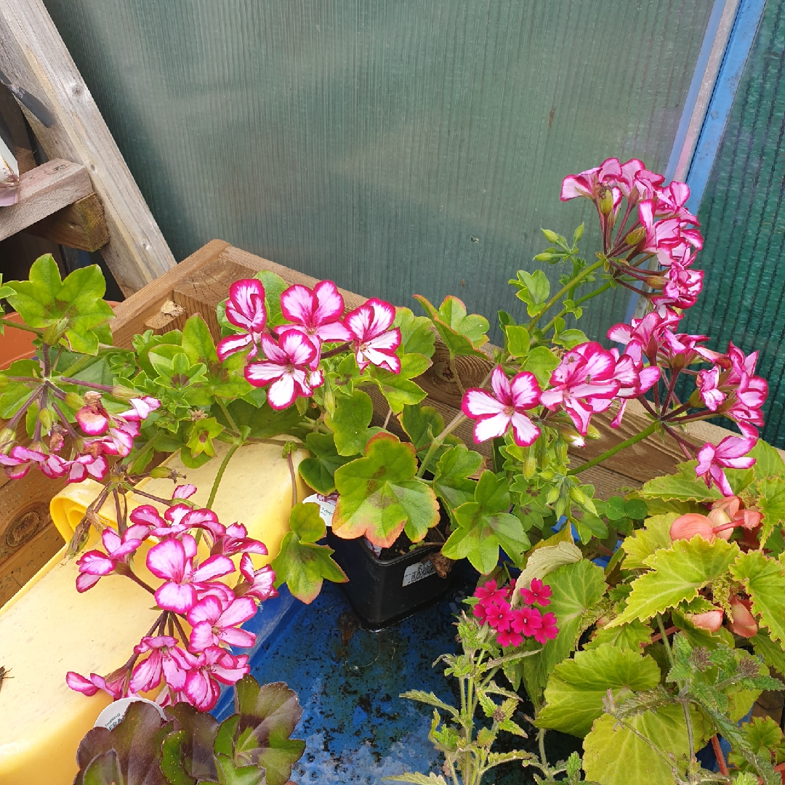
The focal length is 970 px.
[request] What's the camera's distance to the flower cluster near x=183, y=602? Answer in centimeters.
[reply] 57 centimetres
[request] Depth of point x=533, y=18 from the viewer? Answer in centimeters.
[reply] 75 centimetres
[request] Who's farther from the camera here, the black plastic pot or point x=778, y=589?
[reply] the black plastic pot
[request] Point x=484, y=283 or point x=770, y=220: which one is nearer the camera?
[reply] point x=770, y=220
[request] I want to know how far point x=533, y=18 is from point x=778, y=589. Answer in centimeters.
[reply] 46 centimetres
